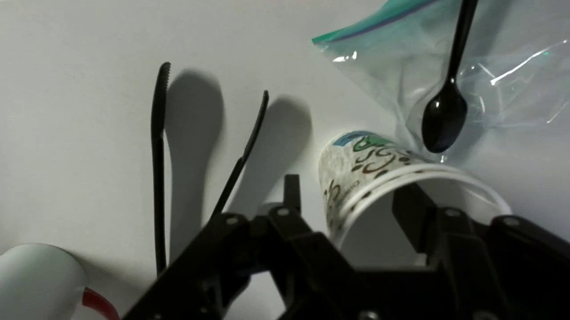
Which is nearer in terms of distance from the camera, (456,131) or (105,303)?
(456,131)

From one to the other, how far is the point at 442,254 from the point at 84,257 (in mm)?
292

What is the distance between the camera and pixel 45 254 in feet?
0.871

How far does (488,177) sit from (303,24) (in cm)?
20.5

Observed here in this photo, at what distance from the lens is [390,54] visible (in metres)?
0.241

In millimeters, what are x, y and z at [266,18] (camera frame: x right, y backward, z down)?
(-15, -229, -100)

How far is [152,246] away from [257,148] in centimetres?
12.8

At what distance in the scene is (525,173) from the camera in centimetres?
28.6

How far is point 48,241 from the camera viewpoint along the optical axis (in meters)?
0.274

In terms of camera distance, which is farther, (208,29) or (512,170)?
(512,170)

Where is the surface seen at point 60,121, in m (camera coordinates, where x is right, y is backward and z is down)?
(-0.168, -0.242, -0.029)

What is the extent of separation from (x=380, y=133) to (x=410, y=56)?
0.201 ft

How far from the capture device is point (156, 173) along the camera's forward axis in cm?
25.1

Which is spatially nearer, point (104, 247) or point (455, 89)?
point (455, 89)

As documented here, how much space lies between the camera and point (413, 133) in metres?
0.260

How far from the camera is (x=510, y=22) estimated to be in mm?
239

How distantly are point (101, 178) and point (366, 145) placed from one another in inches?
8.11

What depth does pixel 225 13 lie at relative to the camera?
0.226 meters

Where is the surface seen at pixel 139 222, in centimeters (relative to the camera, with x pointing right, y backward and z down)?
(-12.5, -27.5, 5.2)

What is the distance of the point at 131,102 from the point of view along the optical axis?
24.1 centimetres

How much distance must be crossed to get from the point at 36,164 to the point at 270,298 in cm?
23.0
